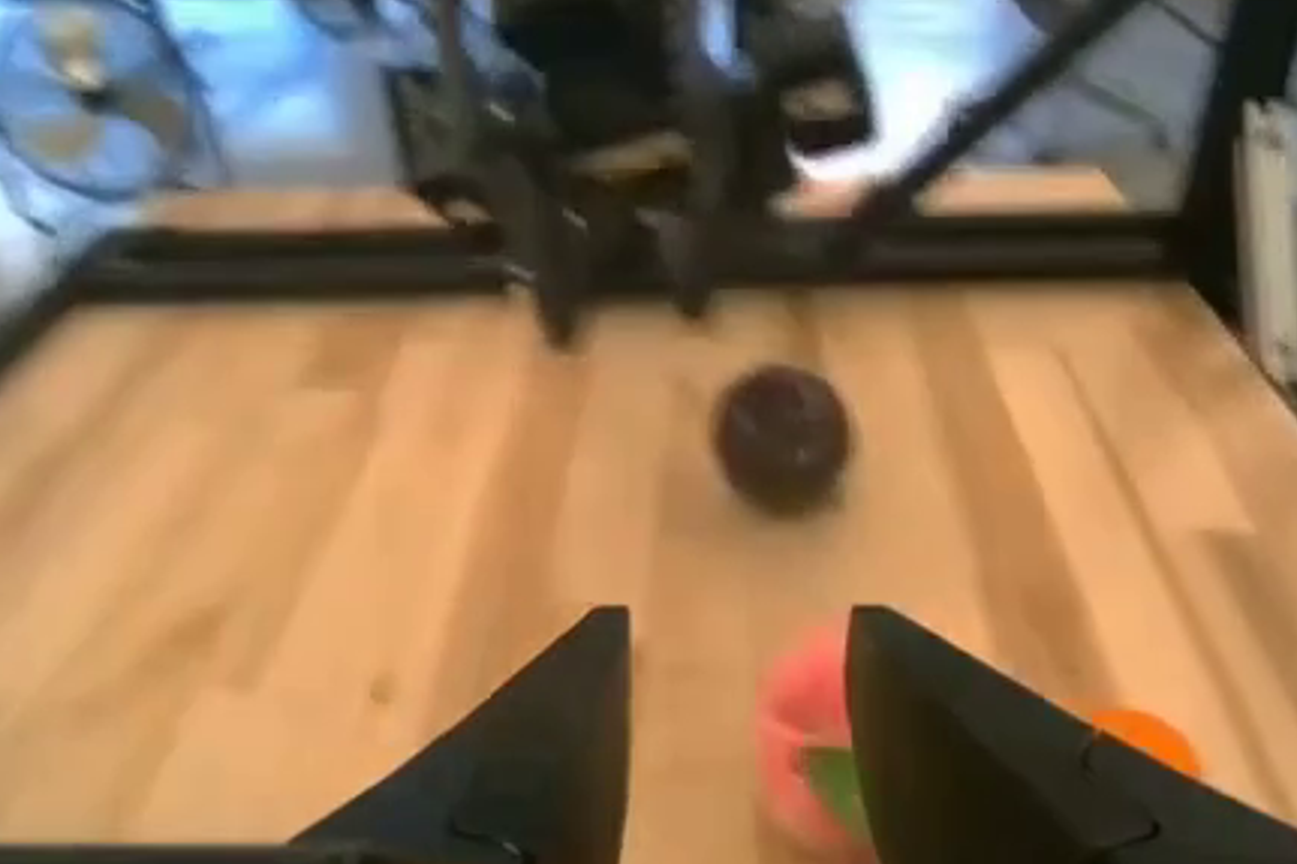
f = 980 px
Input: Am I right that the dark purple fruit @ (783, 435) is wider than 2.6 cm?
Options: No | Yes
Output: Yes
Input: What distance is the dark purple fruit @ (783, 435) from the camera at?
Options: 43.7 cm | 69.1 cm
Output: 43.7 cm
